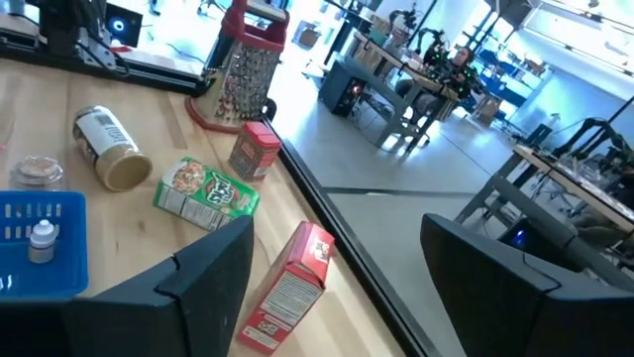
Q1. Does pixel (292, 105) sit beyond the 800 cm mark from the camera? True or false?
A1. False.

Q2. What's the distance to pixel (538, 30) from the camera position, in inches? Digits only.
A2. 173.9

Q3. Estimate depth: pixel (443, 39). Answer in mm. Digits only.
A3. 3395

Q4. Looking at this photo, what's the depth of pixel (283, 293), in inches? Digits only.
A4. 11.4

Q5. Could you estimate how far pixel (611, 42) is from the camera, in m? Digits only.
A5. 3.971

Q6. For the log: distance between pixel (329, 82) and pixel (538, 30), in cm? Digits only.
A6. 316.5

